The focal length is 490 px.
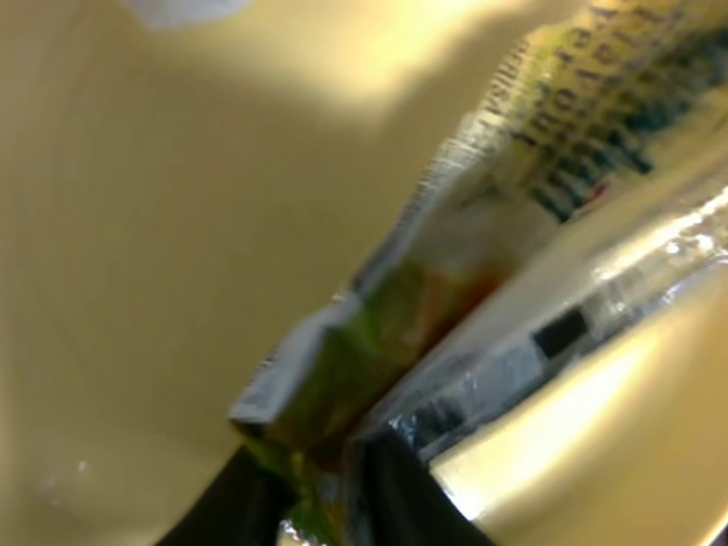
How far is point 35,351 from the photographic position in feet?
0.297

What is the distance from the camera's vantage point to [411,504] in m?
0.064

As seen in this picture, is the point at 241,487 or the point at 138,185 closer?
the point at 241,487

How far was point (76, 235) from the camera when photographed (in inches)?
3.55

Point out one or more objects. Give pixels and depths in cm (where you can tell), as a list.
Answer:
- plate (26, 273): 8.9 cm
- green-and-orange wrapper (437, 319)

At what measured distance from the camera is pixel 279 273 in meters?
0.096

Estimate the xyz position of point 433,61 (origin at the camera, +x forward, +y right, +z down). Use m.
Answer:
(0.097, 0.013, -0.041)

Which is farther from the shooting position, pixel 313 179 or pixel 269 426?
pixel 313 179

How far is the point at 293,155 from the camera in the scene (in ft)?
0.312

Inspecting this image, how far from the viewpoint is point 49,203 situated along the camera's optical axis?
89 mm

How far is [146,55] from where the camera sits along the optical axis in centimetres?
9.0

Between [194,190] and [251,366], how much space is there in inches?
1.43

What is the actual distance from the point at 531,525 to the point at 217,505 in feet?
0.228

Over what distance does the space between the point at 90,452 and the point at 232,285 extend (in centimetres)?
4.4

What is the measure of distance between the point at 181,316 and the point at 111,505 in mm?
41

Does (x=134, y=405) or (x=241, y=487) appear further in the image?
(x=134, y=405)

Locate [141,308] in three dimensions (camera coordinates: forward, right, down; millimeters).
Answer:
(93, -44, 7)

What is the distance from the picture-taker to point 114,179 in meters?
0.091
